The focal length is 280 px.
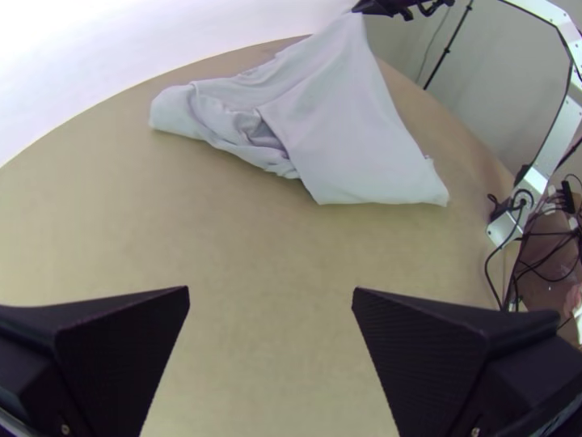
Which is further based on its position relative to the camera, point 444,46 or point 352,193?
point 444,46

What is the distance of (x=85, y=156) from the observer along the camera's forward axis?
0.34 meters

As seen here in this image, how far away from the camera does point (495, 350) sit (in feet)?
0.13

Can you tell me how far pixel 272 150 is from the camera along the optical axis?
0.37m

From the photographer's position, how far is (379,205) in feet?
1.33

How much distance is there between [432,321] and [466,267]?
419 mm

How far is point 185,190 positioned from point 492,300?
51.5 cm

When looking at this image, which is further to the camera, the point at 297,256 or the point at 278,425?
the point at 297,256

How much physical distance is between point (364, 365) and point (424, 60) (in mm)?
1670

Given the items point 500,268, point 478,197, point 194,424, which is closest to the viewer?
point 194,424

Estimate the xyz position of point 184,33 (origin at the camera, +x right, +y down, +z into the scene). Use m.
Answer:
(-0.209, -0.380, 0.448)

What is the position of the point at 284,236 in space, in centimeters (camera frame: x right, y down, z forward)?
(-0.7, 2.2, 34.5)

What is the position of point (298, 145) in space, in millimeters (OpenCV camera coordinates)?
(11, -99, 370)

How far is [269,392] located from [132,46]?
58.5 cm

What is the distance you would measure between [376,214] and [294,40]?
0.54m

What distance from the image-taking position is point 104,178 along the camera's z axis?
326 mm

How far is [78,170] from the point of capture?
32.2cm

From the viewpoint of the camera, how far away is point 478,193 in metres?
0.49

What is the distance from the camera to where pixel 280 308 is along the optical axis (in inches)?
11.77

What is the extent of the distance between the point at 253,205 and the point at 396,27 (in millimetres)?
1563

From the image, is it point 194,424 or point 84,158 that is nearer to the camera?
point 194,424

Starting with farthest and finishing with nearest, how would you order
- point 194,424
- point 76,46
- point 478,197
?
1. point 478,197
2. point 76,46
3. point 194,424

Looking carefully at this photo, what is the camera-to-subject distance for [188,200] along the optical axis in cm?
34.0
